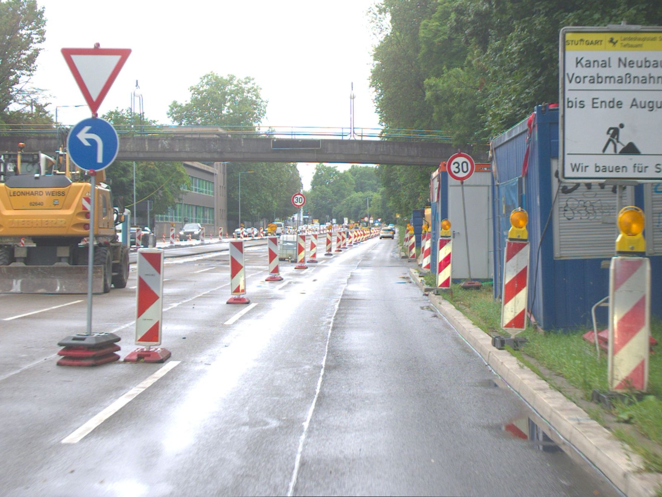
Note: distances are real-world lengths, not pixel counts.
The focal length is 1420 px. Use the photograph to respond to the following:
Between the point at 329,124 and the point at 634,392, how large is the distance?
6046 centimetres

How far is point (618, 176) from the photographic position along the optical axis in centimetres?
1467

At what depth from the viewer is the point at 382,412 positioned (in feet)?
38.7

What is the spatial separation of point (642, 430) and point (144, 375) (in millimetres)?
6265

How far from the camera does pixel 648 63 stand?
48.0ft

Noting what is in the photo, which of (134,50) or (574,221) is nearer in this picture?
(134,50)

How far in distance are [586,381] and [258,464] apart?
4.22m

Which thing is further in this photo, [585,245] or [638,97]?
[585,245]

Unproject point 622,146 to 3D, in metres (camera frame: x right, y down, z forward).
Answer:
(3.02, -1.05, 14.68)

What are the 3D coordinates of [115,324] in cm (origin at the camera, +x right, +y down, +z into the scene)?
(-324, 113, 2133)

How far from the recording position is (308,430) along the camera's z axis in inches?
424

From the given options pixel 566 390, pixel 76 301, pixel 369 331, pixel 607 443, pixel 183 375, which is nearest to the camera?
pixel 607 443

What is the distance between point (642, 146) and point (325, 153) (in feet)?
185

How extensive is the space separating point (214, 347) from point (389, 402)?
564 cm

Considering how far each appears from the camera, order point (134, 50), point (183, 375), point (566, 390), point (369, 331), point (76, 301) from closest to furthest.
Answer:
1. point (566, 390)
2. point (183, 375)
3. point (134, 50)
4. point (369, 331)
5. point (76, 301)

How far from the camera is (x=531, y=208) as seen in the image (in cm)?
1891

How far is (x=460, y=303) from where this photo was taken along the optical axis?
25.8 metres

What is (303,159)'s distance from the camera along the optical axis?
197 feet

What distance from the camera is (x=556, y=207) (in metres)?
17.1

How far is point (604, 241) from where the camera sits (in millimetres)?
17134

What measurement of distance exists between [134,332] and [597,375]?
895cm

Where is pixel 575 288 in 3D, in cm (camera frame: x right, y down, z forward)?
(296, 49, 1712)

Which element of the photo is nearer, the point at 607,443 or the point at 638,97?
the point at 607,443
